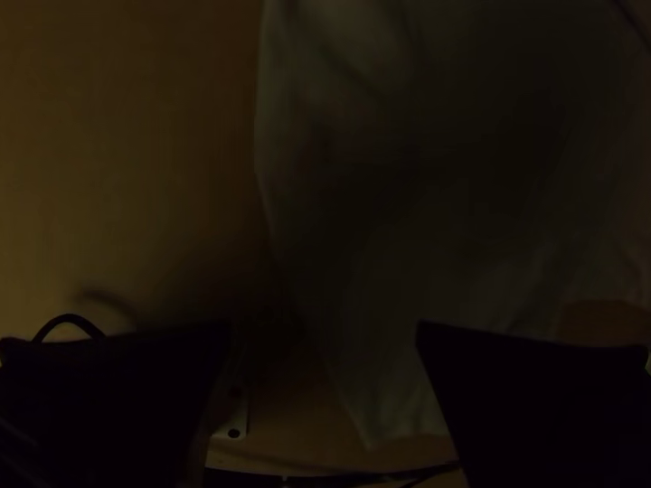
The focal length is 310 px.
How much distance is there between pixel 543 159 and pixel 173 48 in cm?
20.8

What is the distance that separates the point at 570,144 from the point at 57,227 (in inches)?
12.15

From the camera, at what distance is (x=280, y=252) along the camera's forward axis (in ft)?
0.48

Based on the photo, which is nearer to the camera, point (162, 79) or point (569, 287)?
point (162, 79)

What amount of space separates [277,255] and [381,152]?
0.224 ft

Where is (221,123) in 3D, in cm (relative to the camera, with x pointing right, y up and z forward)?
(-4.6, 5.3, 12.5)

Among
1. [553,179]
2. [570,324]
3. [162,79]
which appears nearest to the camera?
[162,79]

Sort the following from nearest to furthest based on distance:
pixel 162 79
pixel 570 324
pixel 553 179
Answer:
pixel 162 79
pixel 553 179
pixel 570 324

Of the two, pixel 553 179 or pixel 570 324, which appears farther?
pixel 570 324

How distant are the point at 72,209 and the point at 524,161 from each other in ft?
0.82

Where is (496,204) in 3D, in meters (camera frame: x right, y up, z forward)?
(0.095, 0.022, 0.154)

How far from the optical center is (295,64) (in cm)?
12.1

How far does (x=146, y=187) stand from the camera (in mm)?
128

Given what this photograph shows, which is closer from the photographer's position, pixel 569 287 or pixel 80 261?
pixel 80 261

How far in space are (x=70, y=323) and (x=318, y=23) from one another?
21.1cm

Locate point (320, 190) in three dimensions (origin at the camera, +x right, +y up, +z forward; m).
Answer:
(-0.002, 0.024, 0.140)

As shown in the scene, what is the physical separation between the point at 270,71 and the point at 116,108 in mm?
77

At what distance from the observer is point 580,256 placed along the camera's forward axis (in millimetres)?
173

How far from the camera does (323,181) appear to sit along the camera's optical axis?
0.456 feet

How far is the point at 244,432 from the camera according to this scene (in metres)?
0.17

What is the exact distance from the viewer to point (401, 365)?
17.5cm

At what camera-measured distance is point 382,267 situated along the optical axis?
155 mm

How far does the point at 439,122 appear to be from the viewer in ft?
0.45
